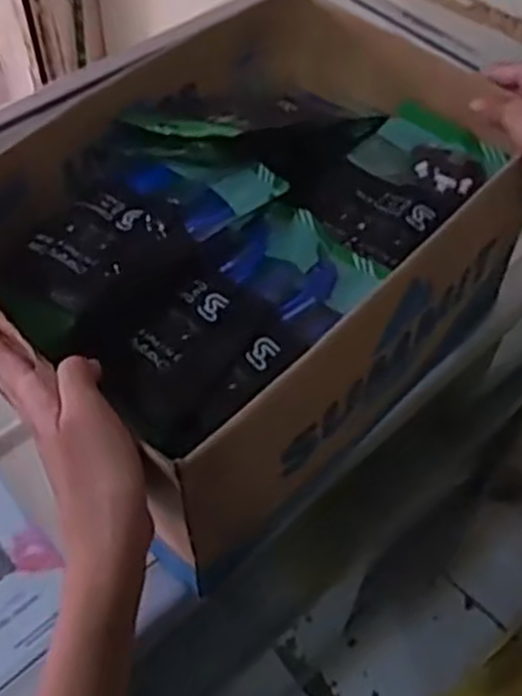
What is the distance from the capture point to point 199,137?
485mm

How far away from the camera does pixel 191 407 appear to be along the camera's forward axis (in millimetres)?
451

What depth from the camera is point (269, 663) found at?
4.159 ft

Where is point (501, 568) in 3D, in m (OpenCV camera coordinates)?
(0.404, 0.363, 1.388)

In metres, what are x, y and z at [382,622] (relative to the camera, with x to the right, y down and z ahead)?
(0.191, 0.427, 1.312)

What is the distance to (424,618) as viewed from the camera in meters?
1.34

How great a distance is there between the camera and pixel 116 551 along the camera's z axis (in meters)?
0.35

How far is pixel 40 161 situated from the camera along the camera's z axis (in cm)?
49.9

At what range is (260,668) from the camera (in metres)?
1.27

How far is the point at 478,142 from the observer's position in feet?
1.78

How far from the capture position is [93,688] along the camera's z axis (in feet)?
1.11

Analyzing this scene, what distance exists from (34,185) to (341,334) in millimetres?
229

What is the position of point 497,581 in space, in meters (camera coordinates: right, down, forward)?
(0.394, 0.381, 1.378)
